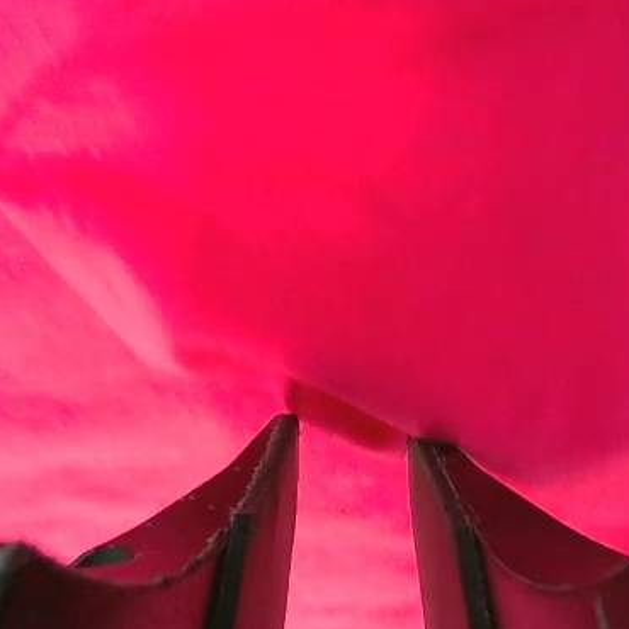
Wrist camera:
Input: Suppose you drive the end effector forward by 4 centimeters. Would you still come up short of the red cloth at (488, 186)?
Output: No.
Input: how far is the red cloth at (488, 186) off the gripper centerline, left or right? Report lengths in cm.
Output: Approximately 2.7 centimeters right.
